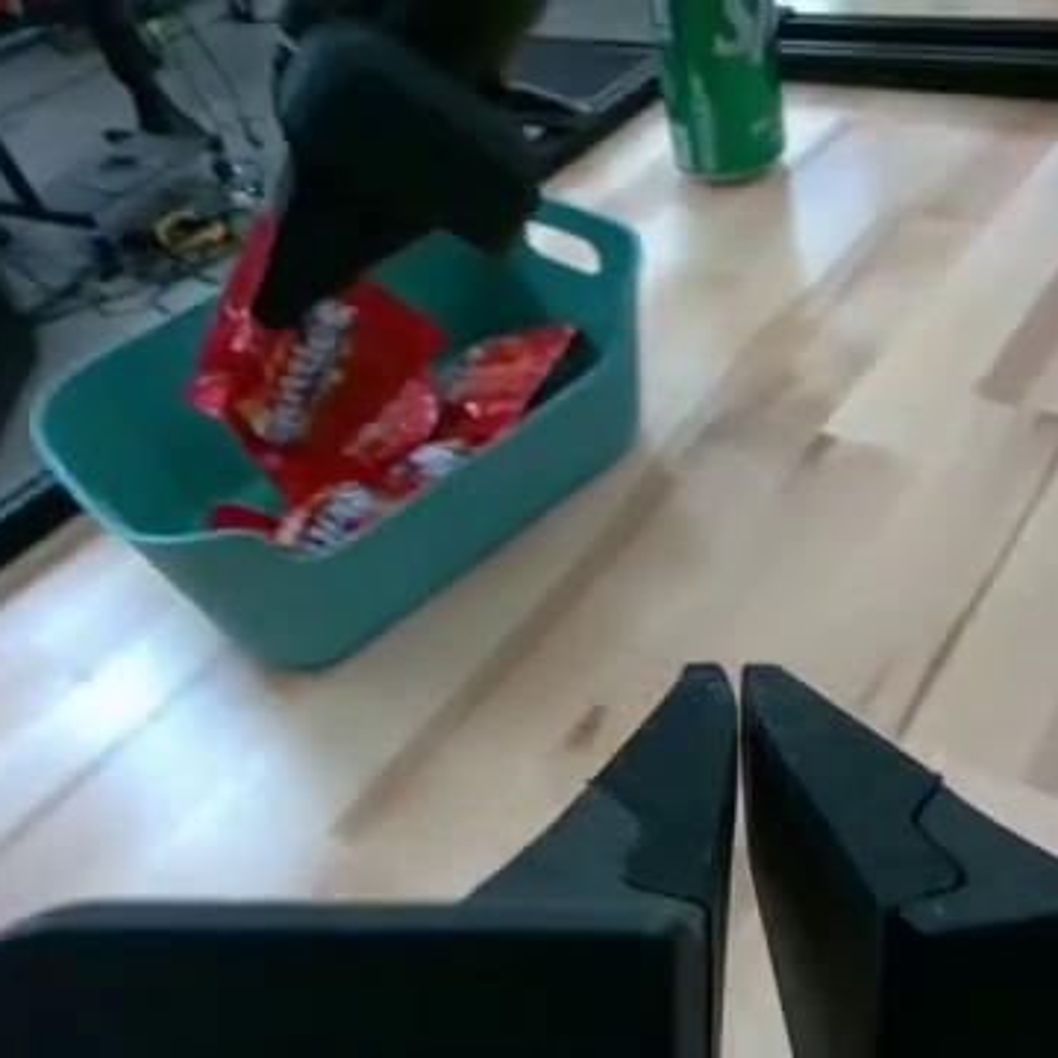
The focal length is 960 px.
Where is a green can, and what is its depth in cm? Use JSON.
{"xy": [736, 92], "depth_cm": 50.3}
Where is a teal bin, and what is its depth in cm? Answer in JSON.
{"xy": [148, 459], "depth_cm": 37.1}
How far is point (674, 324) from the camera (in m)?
0.448
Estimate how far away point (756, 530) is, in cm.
34.1
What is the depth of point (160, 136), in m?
3.303
